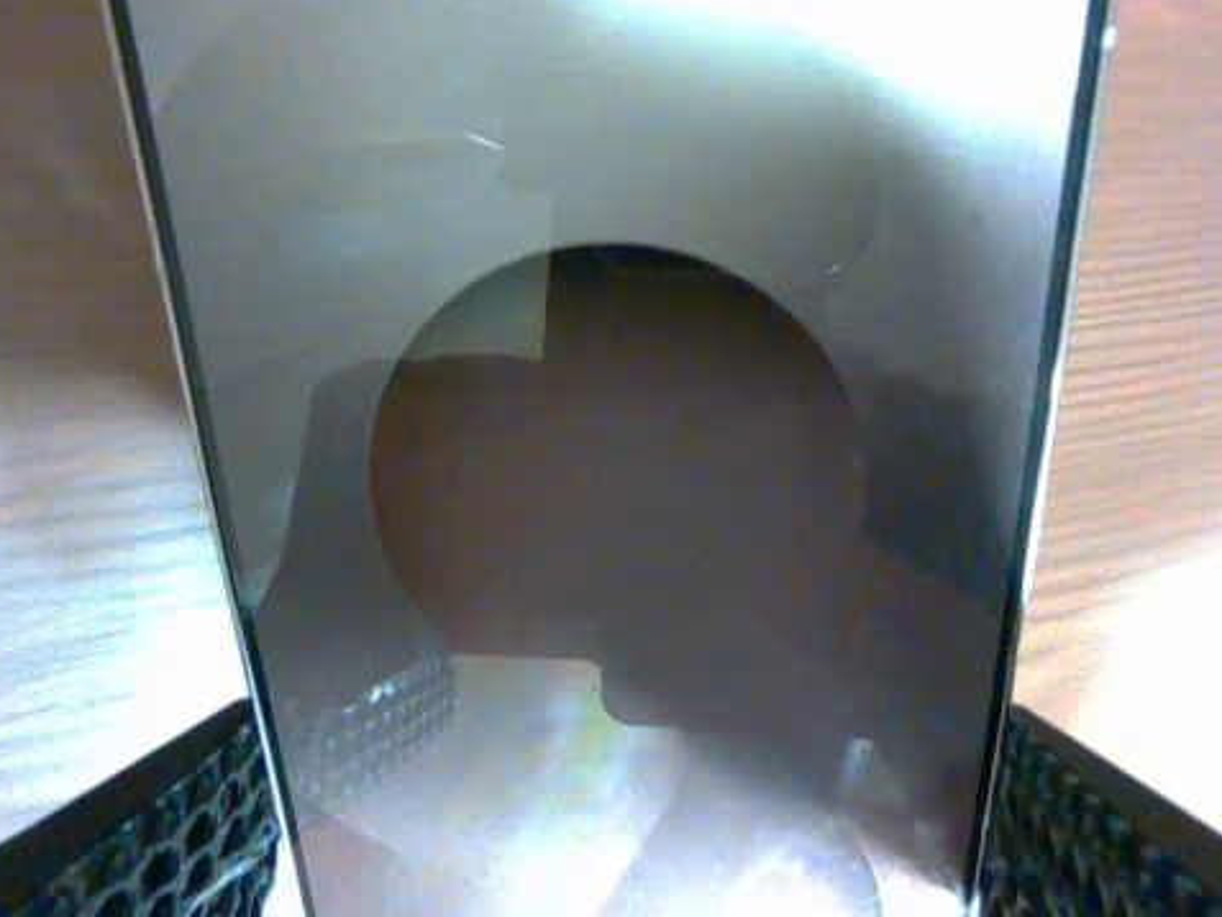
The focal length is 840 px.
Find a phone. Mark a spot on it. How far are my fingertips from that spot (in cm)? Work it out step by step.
Where the fingertips would meet: at (626, 751), depth ≈ 9.5 cm
Phone: at (618, 252), depth ≈ 7.1 cm
Forward = object depth − fingertip depth = 7.1 − 9.5 = -2.4 cm
Right of the fingertips ≈ 0.0 cm
Down from the fingertips ≈ -5.1 cm
Straight-line distance = √(forward² + right² + down²) = √((-2.4)² + 0.0² + (-5.1)²) = 5.6 cm
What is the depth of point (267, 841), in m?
0.094
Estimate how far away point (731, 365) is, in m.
0.074
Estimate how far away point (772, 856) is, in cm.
9.2
